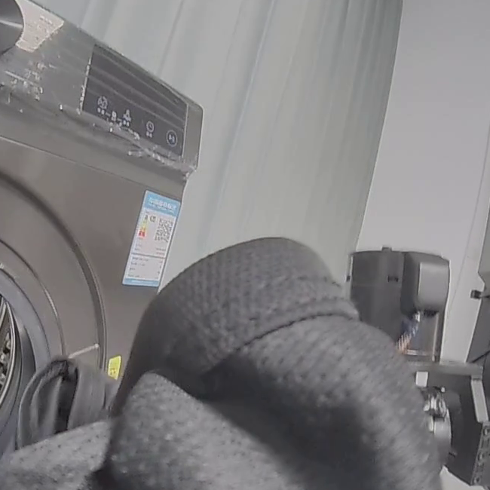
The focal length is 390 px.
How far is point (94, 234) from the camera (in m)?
0.397
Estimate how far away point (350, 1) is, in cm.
166.7
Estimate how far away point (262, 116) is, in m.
1.316
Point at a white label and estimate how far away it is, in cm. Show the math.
Position in the image: (158, 212)
Opposite edges: (139, 286), (163, 197)
Size in pixels = sqrt((163 - 139)^2 + (286 - 197)^2) = 92 px
Actual size: about 11.0 cm
Distance from the camera = focal length * actual size / size in pixels = 390 * 11.0 / 92 = 46.6 cm
